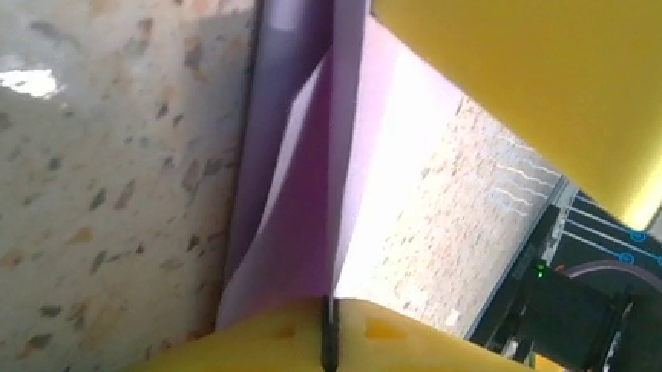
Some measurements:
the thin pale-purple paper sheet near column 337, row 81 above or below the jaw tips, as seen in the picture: Above
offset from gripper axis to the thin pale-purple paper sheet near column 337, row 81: Right 0.1 cm; up 4.3 cm
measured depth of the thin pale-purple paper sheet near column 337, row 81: 7.3 cm
